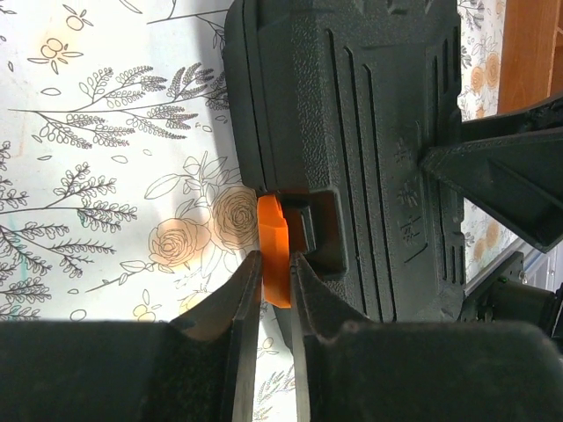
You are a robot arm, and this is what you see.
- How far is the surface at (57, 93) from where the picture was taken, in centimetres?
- 14.0 centimetres
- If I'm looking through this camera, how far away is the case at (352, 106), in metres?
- 0.157 metres
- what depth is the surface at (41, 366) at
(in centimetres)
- 3.1 centimetres
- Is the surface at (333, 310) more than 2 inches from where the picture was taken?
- yes
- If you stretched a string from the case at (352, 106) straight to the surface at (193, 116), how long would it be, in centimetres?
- 8.1 centimetres
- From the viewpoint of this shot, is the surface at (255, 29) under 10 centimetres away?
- no
